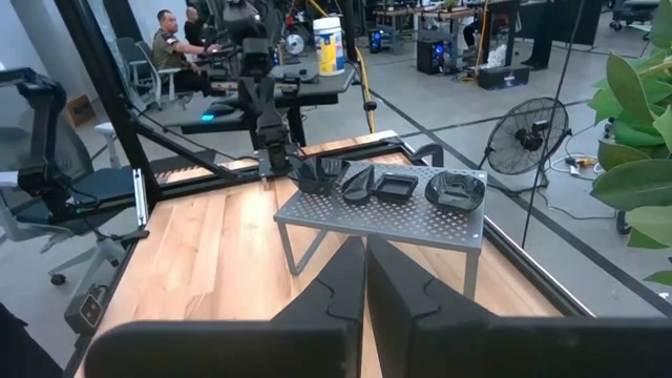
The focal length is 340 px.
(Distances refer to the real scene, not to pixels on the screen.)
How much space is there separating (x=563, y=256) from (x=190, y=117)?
6.186ft

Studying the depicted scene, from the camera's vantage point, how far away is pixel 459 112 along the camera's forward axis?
3.515 metres

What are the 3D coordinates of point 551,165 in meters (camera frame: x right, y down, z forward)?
(1.577, -0.185, 2.440)

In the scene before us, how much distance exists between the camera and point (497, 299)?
0.531 meters

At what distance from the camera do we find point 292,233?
0.743m

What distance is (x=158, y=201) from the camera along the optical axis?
0.936m

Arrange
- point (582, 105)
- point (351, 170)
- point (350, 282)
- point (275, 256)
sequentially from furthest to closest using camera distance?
point (582, 105) > point (275, 256) > point (351, 170) > point (350, 282)

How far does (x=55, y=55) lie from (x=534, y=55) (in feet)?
21.396

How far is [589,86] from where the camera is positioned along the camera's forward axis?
3.653 m

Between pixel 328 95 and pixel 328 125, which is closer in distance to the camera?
pixel 328 95

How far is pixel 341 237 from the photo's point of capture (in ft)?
2.345

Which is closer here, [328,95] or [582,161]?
[328,95]

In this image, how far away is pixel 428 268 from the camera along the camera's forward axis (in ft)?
2.006

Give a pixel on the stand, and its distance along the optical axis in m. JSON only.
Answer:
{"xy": [389, 211], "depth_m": 0.533}

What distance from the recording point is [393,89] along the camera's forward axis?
4.519 m

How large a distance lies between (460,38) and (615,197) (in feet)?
15.926

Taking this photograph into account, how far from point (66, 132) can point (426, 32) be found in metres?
4.603

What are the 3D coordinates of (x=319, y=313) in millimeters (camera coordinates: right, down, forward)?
(-2, 21, 59)
